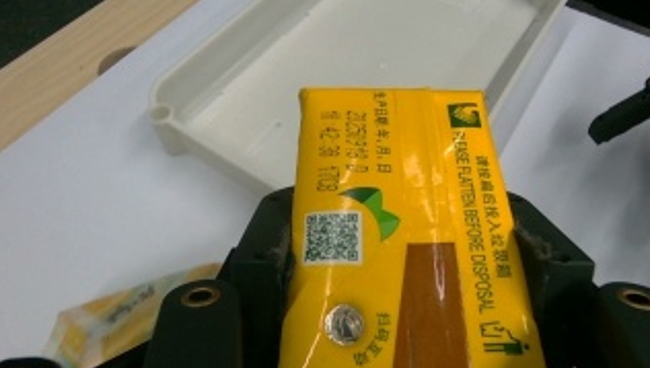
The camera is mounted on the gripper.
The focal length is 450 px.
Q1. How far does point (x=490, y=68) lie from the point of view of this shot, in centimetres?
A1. roughly 36.3 centimetres

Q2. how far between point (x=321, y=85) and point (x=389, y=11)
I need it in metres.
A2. roughly 0.107 metres

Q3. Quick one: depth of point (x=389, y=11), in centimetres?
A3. roughly 40.1 centimetres

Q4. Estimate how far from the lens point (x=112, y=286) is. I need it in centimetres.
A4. roughly 27.4 centimetres

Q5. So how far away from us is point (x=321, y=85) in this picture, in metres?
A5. roughly 0.357 metres

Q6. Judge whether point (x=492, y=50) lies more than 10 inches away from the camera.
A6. yes

